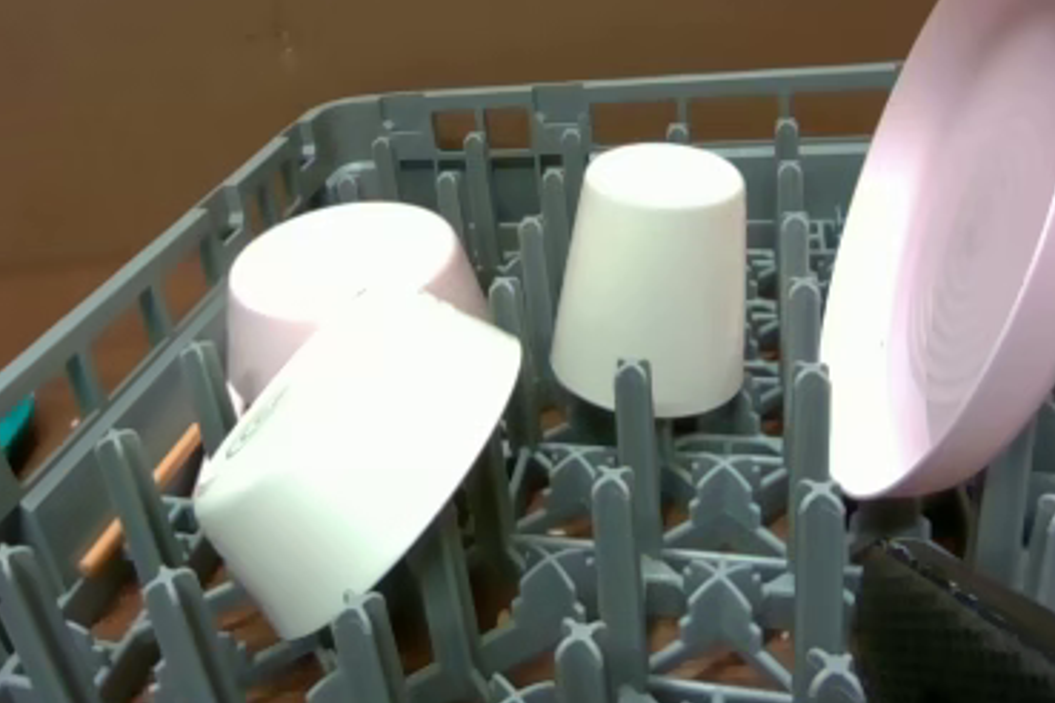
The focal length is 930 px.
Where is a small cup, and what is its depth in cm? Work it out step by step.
Pixel: (653, 281)
Edges: (567, 271), (744, 286)
Size in the image = √((744 − 567)² + (286 − 271)²) = 178 px
Real size ≈ 6.3 cm
Distance = focal length × real size ÷ size in the image = 930 × 6.3 ÷ 178 = 32.9 cm
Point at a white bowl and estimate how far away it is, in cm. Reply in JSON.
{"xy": [335, 470], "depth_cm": 24.7}
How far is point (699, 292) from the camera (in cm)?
32.3
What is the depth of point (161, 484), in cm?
37.7
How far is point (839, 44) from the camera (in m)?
0.550
